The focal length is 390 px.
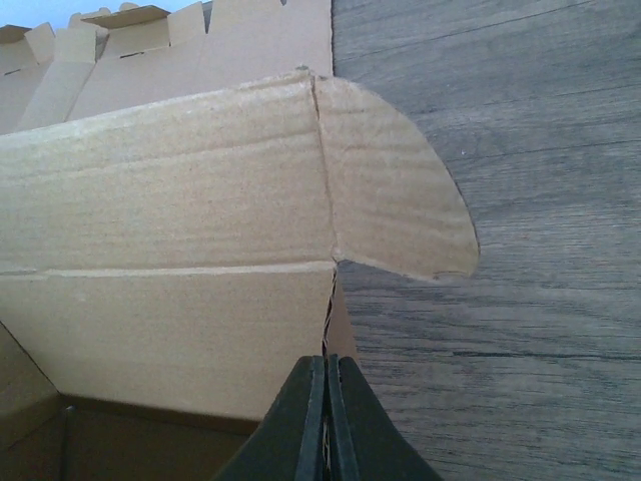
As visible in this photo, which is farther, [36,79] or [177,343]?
[36,79]

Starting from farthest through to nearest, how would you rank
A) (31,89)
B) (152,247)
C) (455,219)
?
1. (31,89)
2. (152,247)
3. (455,219)

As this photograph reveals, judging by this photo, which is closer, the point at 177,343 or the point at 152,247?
the point at 152,247

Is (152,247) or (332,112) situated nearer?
(332,112)

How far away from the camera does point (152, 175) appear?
0.11 metres

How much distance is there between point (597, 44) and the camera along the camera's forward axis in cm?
23.5

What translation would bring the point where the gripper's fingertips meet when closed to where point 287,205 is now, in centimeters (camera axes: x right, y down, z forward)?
(-0.9, -4.3, 0.6)

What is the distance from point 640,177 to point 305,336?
0.18 m

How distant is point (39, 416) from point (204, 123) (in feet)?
0.61

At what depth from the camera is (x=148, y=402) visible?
0.17 meters

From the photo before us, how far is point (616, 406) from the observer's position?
14.8 cm

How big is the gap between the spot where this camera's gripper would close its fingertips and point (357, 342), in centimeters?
10.3

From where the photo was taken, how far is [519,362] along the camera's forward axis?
166 millimetres

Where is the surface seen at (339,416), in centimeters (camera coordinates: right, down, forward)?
(0.3, 3.0, 6.6)

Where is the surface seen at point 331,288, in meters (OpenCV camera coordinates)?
(0.004, 0.013, 0.110)

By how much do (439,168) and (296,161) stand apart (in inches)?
1.33

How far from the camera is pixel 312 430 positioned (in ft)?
0.20

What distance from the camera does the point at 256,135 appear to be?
9.4 cm

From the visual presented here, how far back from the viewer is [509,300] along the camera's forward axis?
180 mm

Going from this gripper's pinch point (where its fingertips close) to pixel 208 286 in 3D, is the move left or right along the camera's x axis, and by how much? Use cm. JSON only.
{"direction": "left", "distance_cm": 3.6}

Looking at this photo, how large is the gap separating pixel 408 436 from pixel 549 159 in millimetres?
159

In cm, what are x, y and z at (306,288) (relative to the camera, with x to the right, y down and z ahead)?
(-0.3, 1.4, 11.3)

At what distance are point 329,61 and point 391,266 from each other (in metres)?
0.27

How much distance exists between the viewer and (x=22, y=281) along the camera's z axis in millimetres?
152

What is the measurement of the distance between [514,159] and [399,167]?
0.540 ft

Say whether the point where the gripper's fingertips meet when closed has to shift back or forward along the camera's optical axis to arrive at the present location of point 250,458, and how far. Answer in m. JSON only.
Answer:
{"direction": "back", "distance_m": 0.043}

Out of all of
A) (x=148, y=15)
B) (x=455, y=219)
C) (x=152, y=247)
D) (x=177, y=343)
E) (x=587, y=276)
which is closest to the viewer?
(x=455, y=219)
